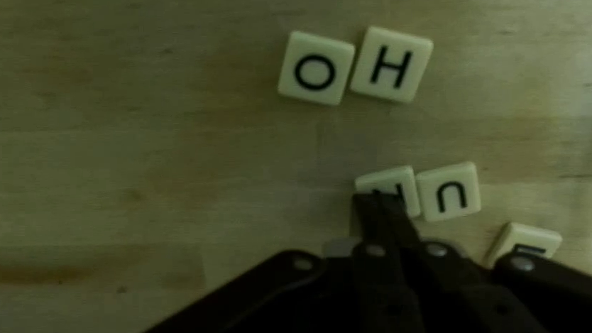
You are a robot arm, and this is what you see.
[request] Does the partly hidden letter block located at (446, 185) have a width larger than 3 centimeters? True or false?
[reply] False
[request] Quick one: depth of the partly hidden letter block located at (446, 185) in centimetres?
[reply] It's about 16.8 centimeters away.
